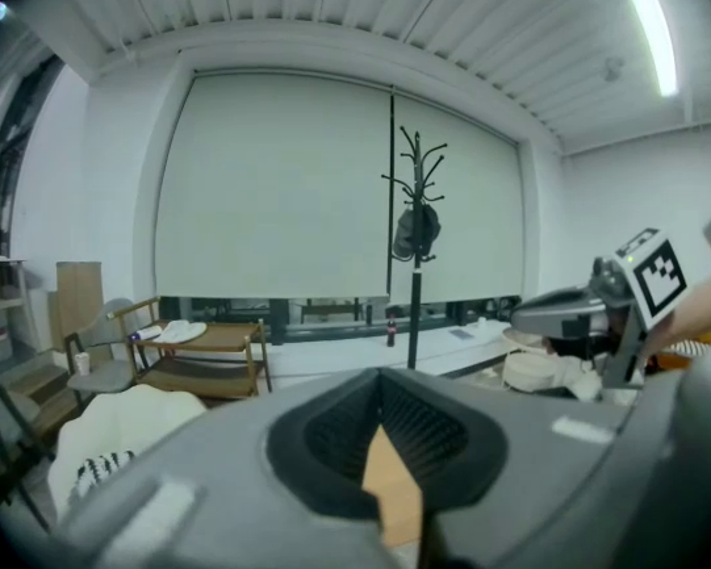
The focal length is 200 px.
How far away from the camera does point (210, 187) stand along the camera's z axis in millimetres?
1057

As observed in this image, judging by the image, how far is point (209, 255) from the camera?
1.123m

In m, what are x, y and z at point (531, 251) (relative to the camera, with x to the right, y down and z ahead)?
(1.902, -0.331, 1.677)

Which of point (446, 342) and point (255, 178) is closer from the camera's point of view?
point (255, 178)

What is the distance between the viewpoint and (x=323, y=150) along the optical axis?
1.192 m

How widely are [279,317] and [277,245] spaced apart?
19.10 inches

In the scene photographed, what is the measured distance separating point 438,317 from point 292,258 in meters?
1.433

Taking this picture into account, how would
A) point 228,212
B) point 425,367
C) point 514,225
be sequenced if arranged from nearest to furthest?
point 228,212 → point 425,367 → point 514,225

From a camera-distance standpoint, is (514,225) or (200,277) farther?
(514,225)

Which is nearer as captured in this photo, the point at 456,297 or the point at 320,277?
the point at 320,277

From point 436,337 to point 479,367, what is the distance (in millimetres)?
530

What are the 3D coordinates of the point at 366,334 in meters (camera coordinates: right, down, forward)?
(0.081, 0.397, 1.554)

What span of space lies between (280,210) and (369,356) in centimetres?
111.9

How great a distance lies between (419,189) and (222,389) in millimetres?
1293

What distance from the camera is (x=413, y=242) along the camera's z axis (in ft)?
3.069

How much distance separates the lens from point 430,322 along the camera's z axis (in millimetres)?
1733

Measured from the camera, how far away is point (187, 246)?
1076 millimetres

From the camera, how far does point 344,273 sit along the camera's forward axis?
1.345 m

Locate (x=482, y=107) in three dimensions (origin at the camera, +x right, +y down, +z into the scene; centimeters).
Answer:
(117.1, -165.4, 122.5)

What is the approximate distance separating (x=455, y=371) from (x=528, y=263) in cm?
144.7

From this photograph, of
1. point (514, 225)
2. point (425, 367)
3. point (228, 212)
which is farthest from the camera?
point (514, 225)

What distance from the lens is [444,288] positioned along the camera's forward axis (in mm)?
1540

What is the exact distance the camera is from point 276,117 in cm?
107.6
